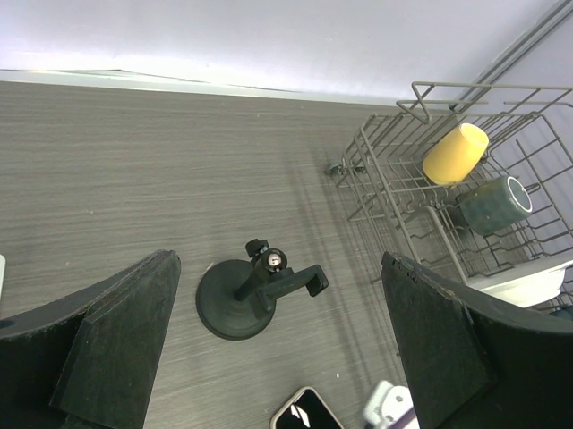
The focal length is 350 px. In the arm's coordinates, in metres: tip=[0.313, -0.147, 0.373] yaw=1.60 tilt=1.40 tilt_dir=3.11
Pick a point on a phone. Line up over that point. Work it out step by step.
Phone: at (305, 411)
Spot straight below the gripper: (188, 361)
Gap right in the picture: about 0.156 m
Gap up in the picture: about -0.056 m
Picture right, in the arm's axes = (cos(yaw), sin(yaw)) = (cos(1.60), sin(1.60)) = (-0.029, 1.000)
Picture up, in the arm's axes = (-sin(yaw), cos(yaw)) = (-1.000, -0.029)
Move = gap right * picture right + gap up * picture up = 0.156 * (-0.029, 1.000) + (-0.056) * (-1.000, -0.029) = (0.051, 0.158) m
Goal = tip + move = (0.313, -0.147) + (0.051, 0.158) = (0.364, 0.011) m
Distance to move = sqrt(0.051^2 + 0.158^2) = 0.166 m
Lined up before the move (within 0.02 m)? 0.166 >= 0.02, so no
